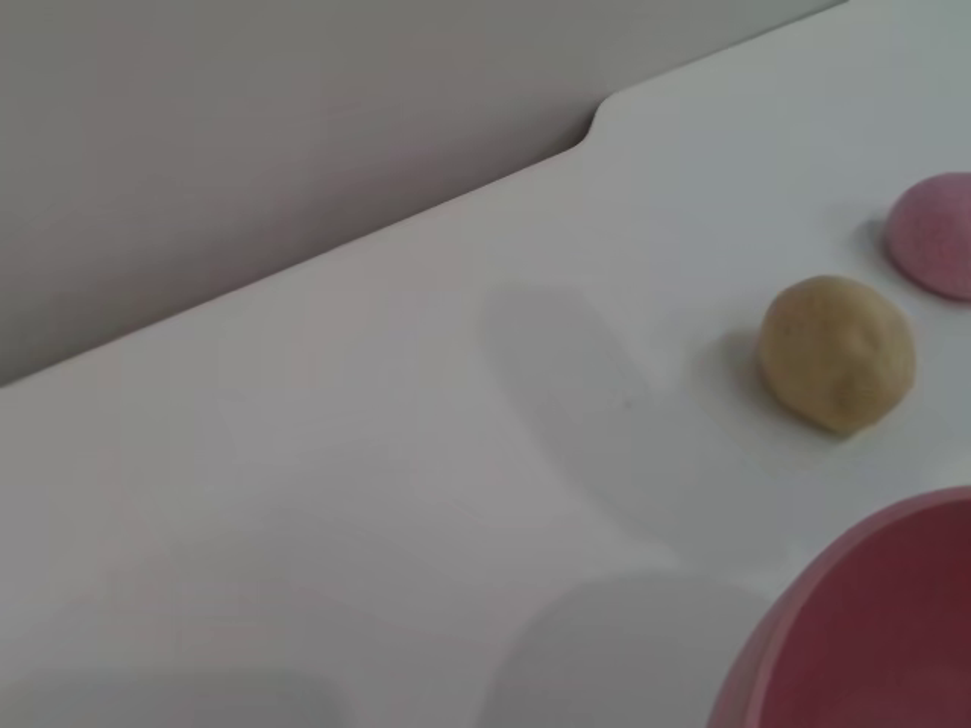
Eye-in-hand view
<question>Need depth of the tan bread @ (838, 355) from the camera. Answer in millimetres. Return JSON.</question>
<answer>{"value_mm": 368}</answer>
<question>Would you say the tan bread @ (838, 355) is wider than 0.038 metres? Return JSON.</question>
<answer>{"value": true}</answer>
